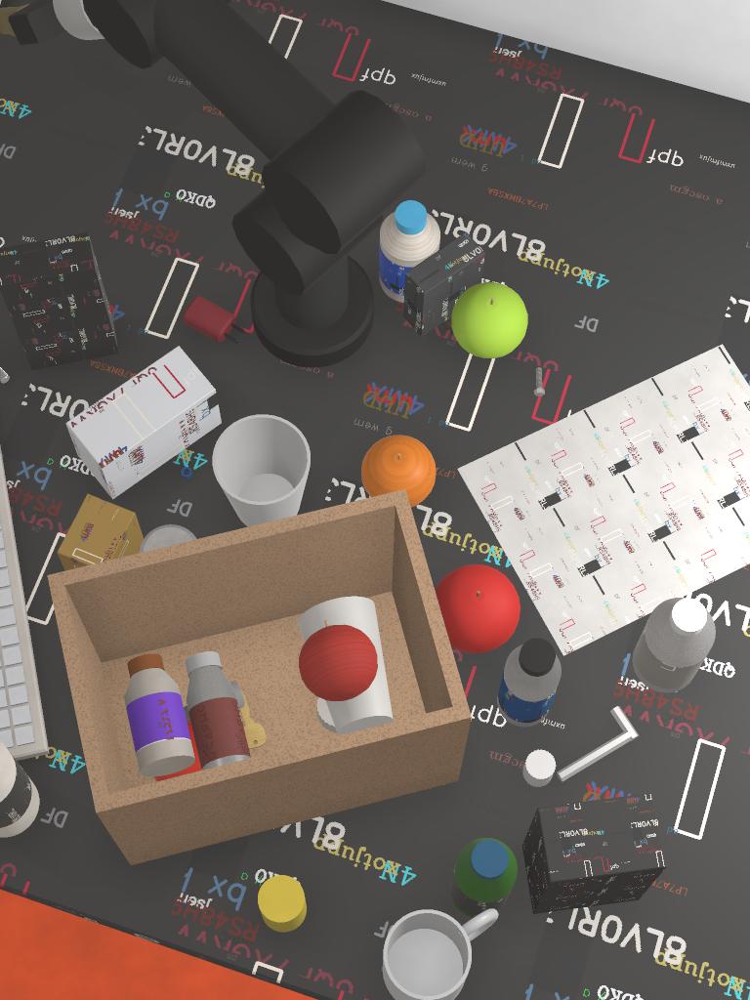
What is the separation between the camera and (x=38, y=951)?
7.244 feet

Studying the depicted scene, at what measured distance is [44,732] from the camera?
1617mm

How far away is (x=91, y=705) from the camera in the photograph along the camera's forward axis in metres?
1.427

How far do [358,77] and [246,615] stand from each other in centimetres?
61.7

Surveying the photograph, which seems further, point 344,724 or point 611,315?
point 611,315

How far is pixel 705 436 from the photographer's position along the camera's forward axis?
1.741 meters

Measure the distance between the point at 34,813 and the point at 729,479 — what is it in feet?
2.362

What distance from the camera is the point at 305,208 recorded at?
146.2 centimetres

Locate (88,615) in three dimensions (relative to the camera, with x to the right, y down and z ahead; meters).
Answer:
(-0.244, 0.098, 1.528)

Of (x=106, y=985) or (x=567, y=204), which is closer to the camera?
(x=567, y=204)

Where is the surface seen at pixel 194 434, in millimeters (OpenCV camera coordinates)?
(-173, -63, 1722)

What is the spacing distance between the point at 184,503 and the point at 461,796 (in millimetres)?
383

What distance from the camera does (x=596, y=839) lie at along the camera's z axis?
143.6 cm

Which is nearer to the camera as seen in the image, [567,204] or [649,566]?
[649,566]

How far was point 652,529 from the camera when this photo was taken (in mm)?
1705

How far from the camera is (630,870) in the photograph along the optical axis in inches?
56.17

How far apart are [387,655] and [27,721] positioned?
0.330 m
